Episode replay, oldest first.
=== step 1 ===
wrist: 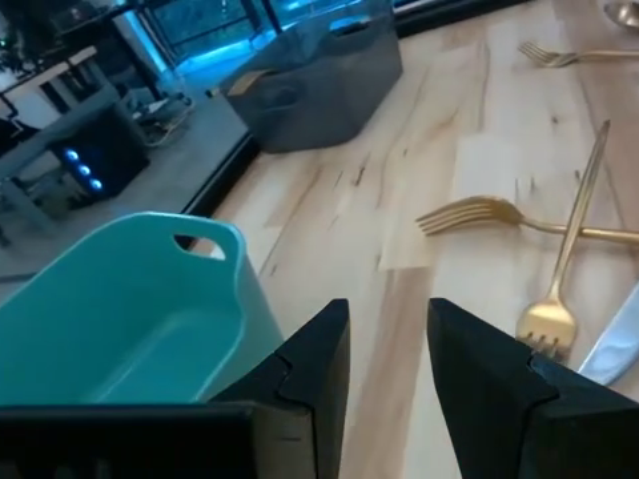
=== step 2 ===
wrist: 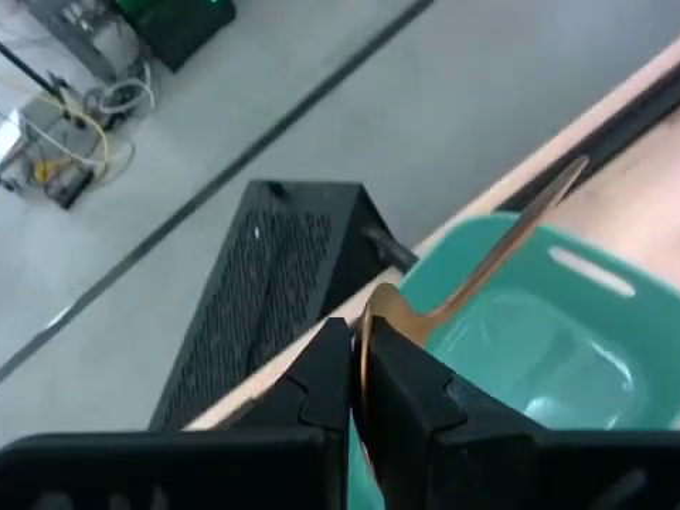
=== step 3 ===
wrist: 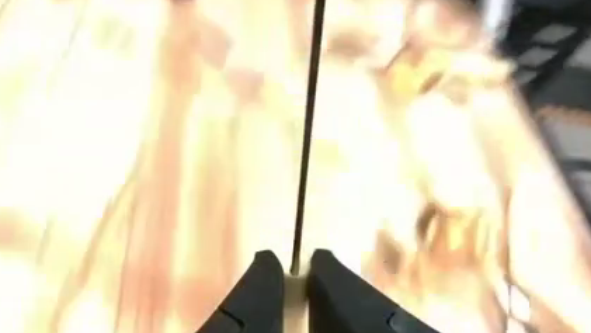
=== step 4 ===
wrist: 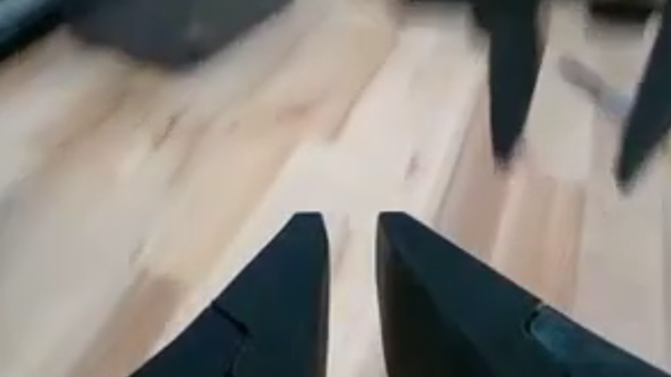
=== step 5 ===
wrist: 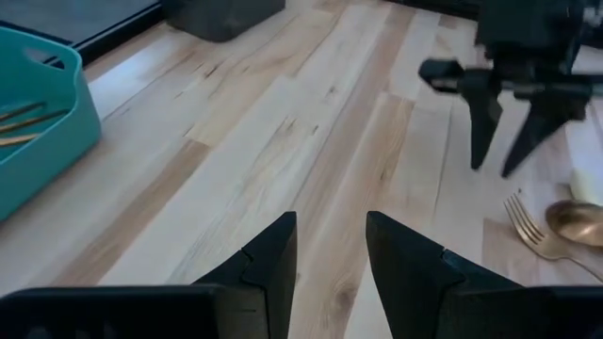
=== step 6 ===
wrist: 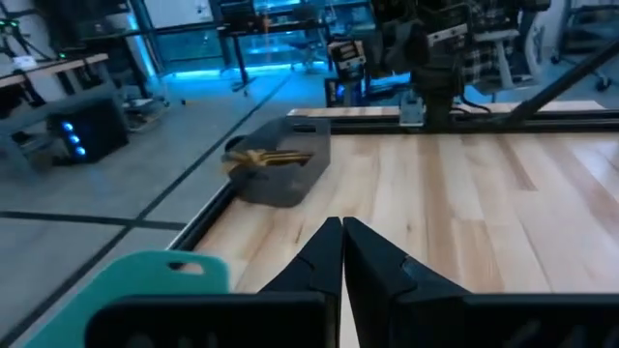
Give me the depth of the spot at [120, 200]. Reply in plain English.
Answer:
That's 2212 mm.
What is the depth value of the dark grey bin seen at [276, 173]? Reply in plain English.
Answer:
About 480 mm.
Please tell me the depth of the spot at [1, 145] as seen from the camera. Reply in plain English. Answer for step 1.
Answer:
Somewhere near 2808 mm.
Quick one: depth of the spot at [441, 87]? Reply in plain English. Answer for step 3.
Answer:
Approximately 524 mm.
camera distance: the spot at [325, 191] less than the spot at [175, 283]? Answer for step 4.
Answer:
no
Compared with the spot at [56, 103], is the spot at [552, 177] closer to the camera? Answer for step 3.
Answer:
no
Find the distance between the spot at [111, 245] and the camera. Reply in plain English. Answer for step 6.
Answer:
The camera is 1792 mm from the spot at [111, 245].
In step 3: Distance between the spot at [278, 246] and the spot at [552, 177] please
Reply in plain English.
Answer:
Approximately 303 mm.
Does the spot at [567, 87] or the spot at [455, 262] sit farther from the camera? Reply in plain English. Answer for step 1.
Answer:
the spot at [567, 87]
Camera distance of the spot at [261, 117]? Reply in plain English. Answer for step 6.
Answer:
Around 3358 mm.
